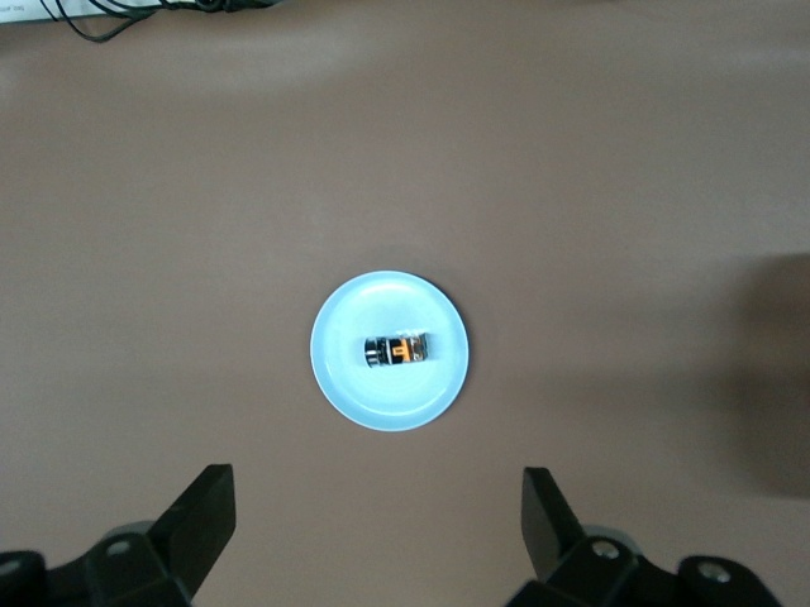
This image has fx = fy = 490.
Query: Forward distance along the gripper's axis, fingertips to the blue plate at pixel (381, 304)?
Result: 0.414 metres.
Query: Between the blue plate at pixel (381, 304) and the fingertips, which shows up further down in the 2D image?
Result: The fingertips.
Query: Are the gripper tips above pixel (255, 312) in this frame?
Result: No.
